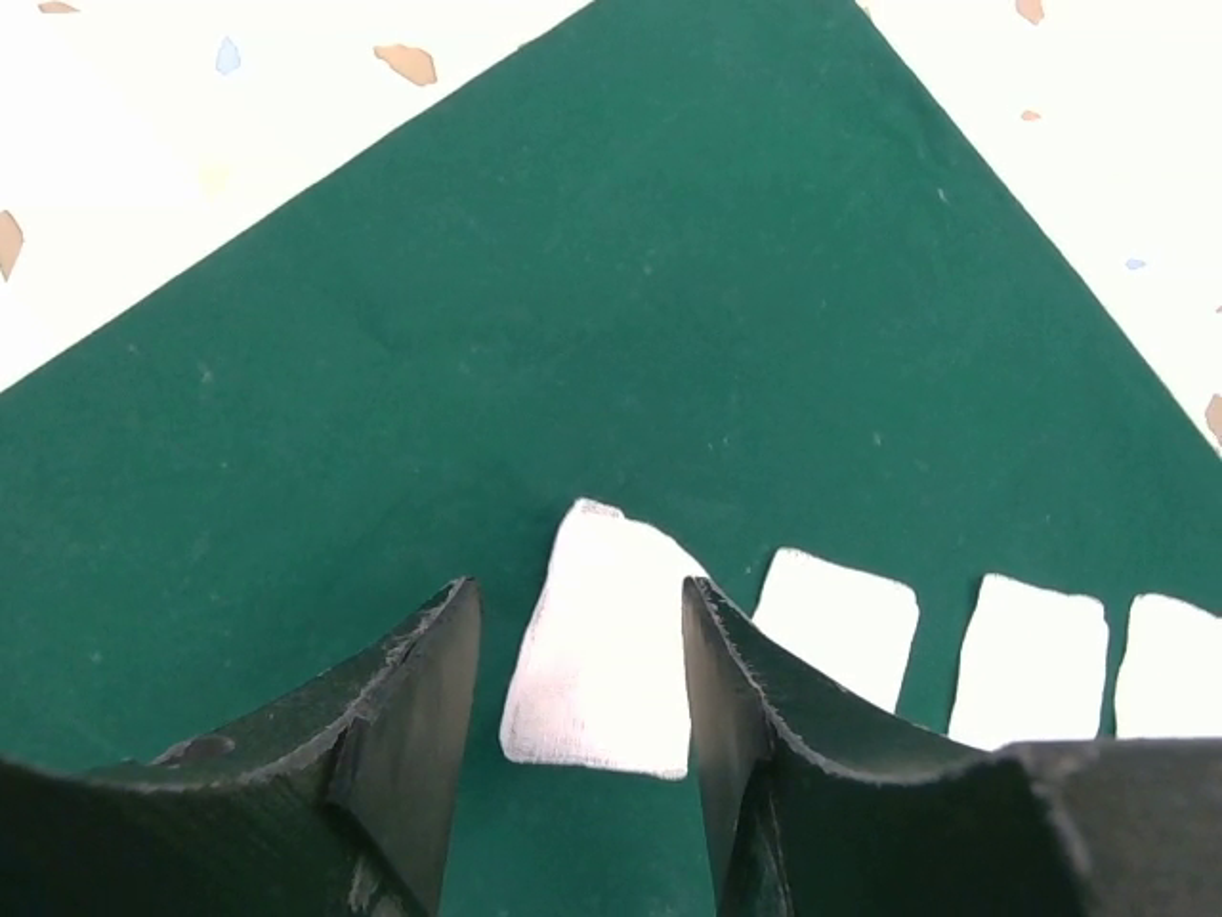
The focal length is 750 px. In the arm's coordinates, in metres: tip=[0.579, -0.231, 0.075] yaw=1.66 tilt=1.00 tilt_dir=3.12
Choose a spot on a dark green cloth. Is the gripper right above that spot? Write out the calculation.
Dark green cloth: pixel (690, 272)
Spot straight below the gripper: (557, 585)
Gap right in the image ≈ 0.037 m
Gap up in the image ≈ 0.090 m
Image right, in the arm's axes = (cos(yaw), sin(yaw)) = (cos(1.66), sin(1.66)) = (-0.089, 0.996)
Image up, in the arm's axes = (-sin(yaw), cos(yaw)) = (-0.996, -0.089)
Move = gap right * image right + gap up * image up = 0.037 * (-0.089, 0.996) + 0.090 * (-0.996, -0.089) = (-0.093, 0.029) m
Goal = tip + move = (0.579, -0.231) + (-0.093, 0.029) = (0.486, -0.202) m
Distance to move = sqrt((-0.093)^2 + 0.029^2) = 0.097 m
Lined up (within 0.02 m)? 0.097 >= 0.02, so no
